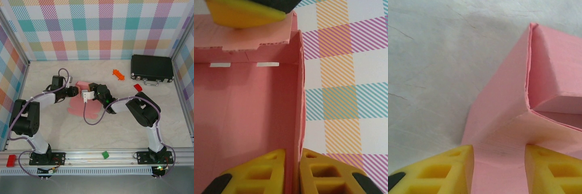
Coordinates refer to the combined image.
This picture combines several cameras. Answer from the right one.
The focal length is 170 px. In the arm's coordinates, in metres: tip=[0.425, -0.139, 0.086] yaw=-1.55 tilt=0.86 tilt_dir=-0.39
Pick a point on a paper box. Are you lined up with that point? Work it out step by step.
Paper box: at (570, 70)
Where the gripper would land if lowered straight down: (495, 154)
Gap right in the image ≈ 0.011 m
Gap up in the image ≈ 0.033 m
Image right, in the arm's axes = (cos(yaw), sin(yaw)) = (cos(-1.55), sin(-1.55)) = (0.021, -1.000)
Image up, in the arm's axes = (-sin(yaw), cos(yaw)) = (1.000, 0.021)
Move = gap right × image right + gap up × image up = 0.011 × (0.021, -1.000) + 0.033 × (1.000, 0.021) = (0.033, -0.010) m
Goal = tip + move = (0.425, -0.139) + (0.033, -0.010) = (0.458, -0.149) m
Distance to move = √(0.033² + (-0.010)²) = 0.034 m
Lined up (within 0.02 m)? 0.034 ≥ 0.02, so no
